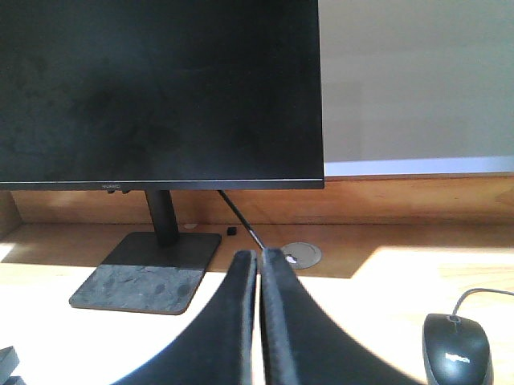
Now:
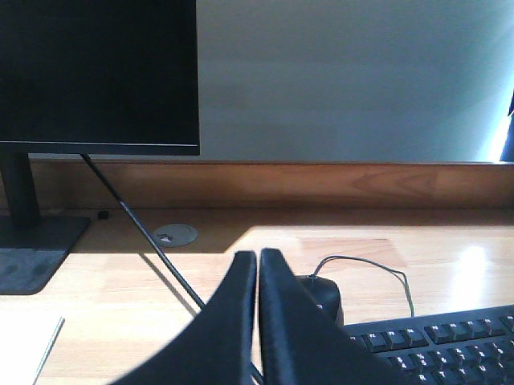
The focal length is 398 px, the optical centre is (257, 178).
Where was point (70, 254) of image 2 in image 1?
[206, 274]
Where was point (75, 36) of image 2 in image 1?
[206, 85]
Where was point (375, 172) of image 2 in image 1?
out of view
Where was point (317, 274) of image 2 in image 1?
[458, 313]
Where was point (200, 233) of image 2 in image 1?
[324, 254]
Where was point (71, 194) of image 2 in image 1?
[203, 211]
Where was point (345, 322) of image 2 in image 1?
[495, 374]
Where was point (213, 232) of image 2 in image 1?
[337, 252]
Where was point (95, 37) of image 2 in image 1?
[223, 83]
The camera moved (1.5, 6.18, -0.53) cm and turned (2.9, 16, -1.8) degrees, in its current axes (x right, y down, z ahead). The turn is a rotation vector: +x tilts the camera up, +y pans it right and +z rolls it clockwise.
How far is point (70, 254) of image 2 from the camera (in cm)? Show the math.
Match in image 1: (206, 274)
Lens distortion: small
Corrected for the turn = (206, 274) rotated by (-2.9, -16, 1.8) degrees = (80, 301)
Shift in y = 301 - 254 = 47 px
Pixels from centre = 301 - 178 = 123 px
Depth = (focal length × move down - pixels from centre × move ahead) / shift = (398 × 6.18 - 123 × (-0.53)) / 47 = (2459.64 - (-65.19)) / 47 = 2524.83 / 47 = 53.7 cm
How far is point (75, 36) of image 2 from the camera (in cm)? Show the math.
Match in image 1: (206, 85)
Lens distortion: small
Corrected for the turn = (206, 85) rotated by (-2.9, -16, 1.8) degrees = (90, 96)
Shift in y = 96 - 36 = 60 px
Pixels from centre = 96 - 178 = -82 px
Depth = (focal length × move down - pixels from centre × move ahead) / shift = (398 × 6.18 - (-82) × (-0.53)) / 60 = (2459.64 - 43.46) / 60 = 2416.18 / 60 = 40.3 cm
